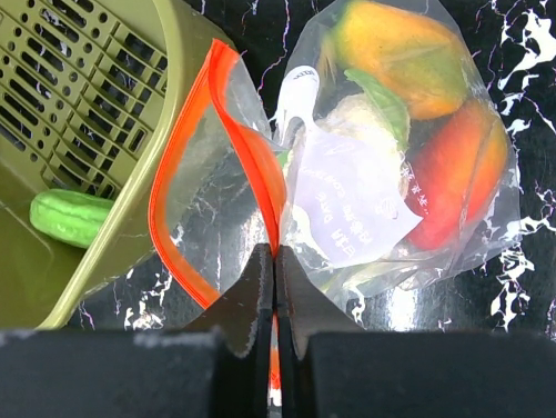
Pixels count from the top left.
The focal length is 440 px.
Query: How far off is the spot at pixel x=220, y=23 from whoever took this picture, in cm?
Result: 38.0
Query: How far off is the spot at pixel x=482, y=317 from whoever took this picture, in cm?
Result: 35.9
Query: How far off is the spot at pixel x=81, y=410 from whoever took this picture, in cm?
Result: 3.0
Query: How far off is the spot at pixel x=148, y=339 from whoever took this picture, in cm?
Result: 3.4
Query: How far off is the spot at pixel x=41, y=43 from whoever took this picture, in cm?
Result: 41.2
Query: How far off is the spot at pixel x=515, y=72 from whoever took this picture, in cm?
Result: 32.1
